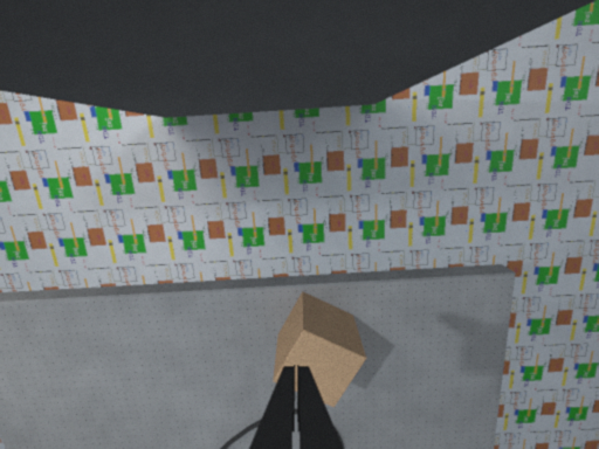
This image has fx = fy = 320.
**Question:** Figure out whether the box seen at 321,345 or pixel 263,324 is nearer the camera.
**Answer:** Looks like the box seen at 321,345.

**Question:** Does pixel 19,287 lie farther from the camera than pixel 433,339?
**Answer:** yes

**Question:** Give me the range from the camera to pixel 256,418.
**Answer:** It's roughly 415 mm from the lens.

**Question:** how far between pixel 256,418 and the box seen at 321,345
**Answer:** It comes to 199 mm.

